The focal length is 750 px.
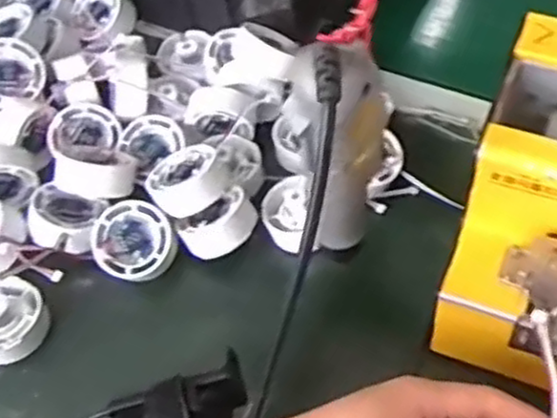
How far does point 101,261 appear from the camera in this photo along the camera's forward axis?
21.04 inches

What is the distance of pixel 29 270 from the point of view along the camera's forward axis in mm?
509

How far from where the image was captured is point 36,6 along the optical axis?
27.34 inches

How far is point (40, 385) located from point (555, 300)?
0.34 m

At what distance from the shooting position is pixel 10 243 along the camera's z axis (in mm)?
526

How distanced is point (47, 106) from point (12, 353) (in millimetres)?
202

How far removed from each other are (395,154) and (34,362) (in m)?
0.29

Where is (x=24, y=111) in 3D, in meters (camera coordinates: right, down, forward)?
(-0.195, -0.075, 0.592)

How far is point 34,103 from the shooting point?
1.966 ft

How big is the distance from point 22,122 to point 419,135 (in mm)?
308

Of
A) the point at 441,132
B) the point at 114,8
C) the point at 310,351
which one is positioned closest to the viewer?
the point at 310,351

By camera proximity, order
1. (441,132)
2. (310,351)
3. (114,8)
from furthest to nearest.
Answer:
(114,8) → (441,132) → (310,351)

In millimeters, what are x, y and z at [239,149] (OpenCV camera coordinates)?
(-30, -46, 589)

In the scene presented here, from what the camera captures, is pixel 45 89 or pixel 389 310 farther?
pixel 45 89

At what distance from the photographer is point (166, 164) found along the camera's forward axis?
21.95 inches

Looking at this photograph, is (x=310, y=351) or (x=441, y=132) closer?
(x=310, y=351)

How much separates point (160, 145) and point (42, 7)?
0.709ft

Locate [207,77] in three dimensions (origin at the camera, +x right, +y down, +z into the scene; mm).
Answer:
(-58, -107, 620)

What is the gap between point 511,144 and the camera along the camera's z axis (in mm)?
401

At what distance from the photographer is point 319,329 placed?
1.750 feet

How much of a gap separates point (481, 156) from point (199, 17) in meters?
0.34

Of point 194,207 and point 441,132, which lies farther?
point 441,132

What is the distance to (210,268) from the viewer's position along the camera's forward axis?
546 mm
